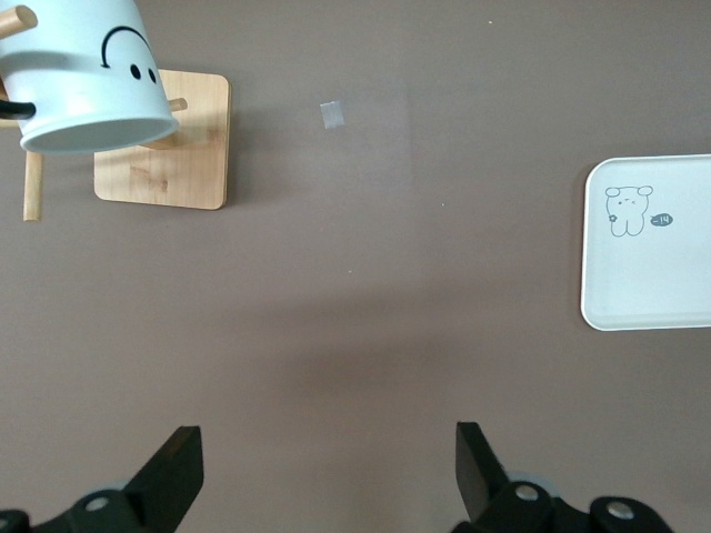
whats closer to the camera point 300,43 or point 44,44 point 44,44
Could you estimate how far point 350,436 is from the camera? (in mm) 586
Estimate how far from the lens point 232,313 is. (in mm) 560
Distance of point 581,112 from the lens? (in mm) 521
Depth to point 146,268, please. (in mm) 550
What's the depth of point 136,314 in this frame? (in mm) 560
